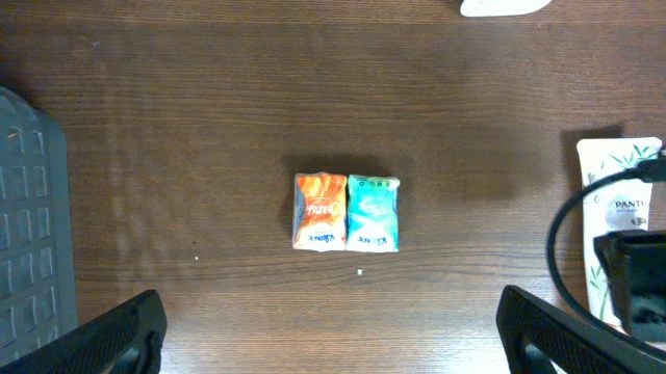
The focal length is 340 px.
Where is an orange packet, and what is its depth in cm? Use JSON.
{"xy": [319, 196], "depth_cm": 32.7}
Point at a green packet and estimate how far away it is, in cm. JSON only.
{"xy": [373, 190], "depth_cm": 32.5}
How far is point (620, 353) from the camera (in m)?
0.060
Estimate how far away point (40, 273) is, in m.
0.293
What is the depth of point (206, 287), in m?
0.356
